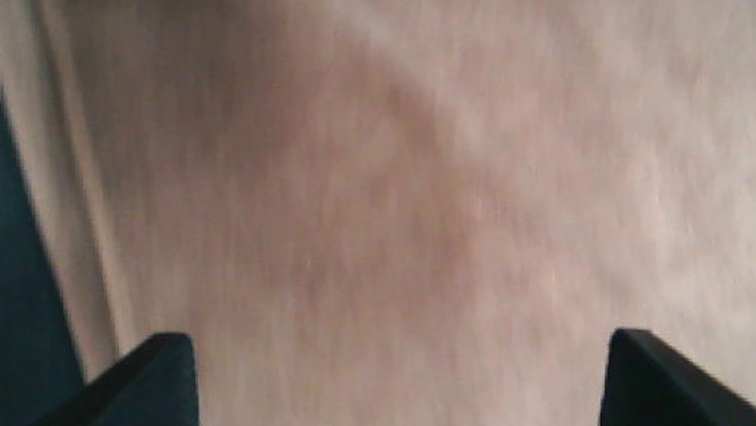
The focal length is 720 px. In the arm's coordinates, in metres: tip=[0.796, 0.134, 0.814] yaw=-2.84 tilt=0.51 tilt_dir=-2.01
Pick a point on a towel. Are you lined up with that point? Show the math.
Towel: pixel (432, 241)
Where the gripper would land: (291, 313)
Error right in the image ≈ 0.040 m
Error up in the image ≈ 0.019 m
Image right, in the arm's axes = (cos(yaw), sin(yaw)) = (cos(-2.84), sin(-2.84)) = (-0.955, -0.297)
Image up, in the arm's axes = (-sin(yaw), cos(yaw)) = (0.297, -0.955)
Move = error right · image right + error up · image up = 0.040 · (-0.955, -0.297) + 0.019 · (0.297, -0.955) = (-0.033, -0.030) m
Goal = tip + move = (0.796, 0.134) + (-0.033, -0.030) = (0.763, 0.104) m
Distance to move = √((-0.033)² + (-0.030)²) = 0.045 m
Lined up (within 0.02 m)? 0.045 ≥ 0.02, so no
